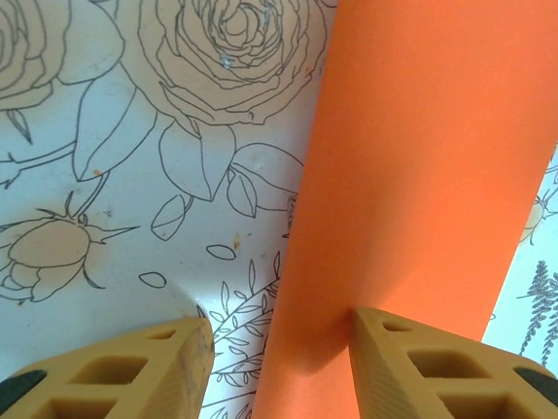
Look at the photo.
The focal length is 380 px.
What planar move lines the claw up with the orange strip at <454, 66>, no forward motion?
Answer:
4.0 centimetres to the right / 5.9 centimetres up
Should the hand be moved left or right to match up with the paper at <139, 87>?
Answer:
Left
In image space from the wrist cam, does the gripper go up or down toward the paper at <139, 87>?
Answer:
Up
